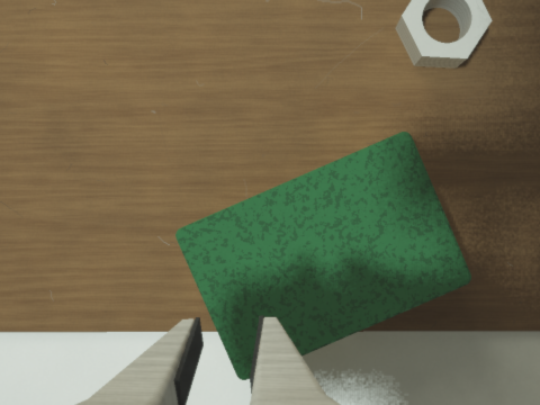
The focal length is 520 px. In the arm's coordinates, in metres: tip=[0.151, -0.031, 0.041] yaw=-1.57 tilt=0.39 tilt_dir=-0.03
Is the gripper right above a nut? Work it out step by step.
Nut: at (437, 52)
Where the gripper would land: (267, 269)
Error right in the image ~ 0.070 m
Error up in the image ~ 0.085 m
Image right, in the arm's axes = (cos(yaw), sin(yaw)) = (cos(-1.57), sin(-1.57)) = (0.001, -1.000)
Image up, in the arm's axes = (-sin(yaw), cos(yaw)) = (1.000, 0.001)
Move = error right * image right + error up * image up = 0.070 * (0.001, -1.000) + 0.085 * (1.000, 0.001) = (0.085, -0.070) m
Target = tip + move = (0.151, -0.031) + (0.085, -0.070) = (0.236, -0.101) m
Distance to move = sqrt(0.085**2 + (-0.070)**2) = 0.110 m
Lined up (within 0.02 m)? 0.110 >= 0.02, so no
